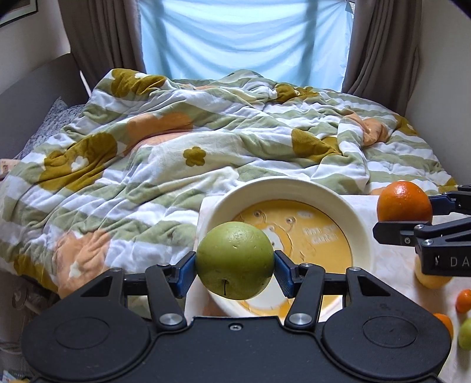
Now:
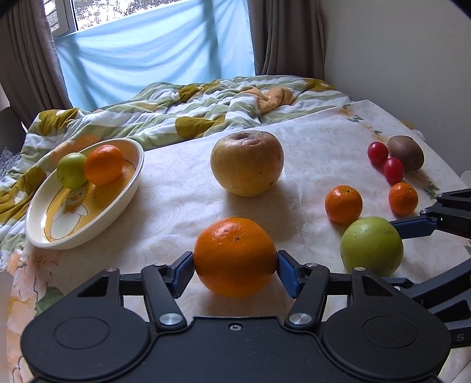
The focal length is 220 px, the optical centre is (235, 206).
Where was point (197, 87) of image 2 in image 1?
[293, 90]
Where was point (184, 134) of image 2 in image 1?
[298, 150]
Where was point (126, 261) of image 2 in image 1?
hidden
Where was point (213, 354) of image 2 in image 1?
on the gripper
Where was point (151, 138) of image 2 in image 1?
[263, 143]
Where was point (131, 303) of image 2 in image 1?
hidden
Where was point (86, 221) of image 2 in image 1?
hidden
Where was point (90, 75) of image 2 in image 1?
[171, 41]
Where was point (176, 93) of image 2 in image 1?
[273, 91]
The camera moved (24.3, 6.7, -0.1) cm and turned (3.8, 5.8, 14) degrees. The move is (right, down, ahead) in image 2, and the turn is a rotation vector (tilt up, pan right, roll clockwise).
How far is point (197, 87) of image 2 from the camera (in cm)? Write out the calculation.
Same point in image 1: (293, 90)
Lens distortion: too large to triangulate
Depth by eye ≈ 97.4 cm
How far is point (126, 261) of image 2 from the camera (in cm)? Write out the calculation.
Same point in image 1: hidden, so can't triangulate
Depth by eye ≈ 18.0 cm
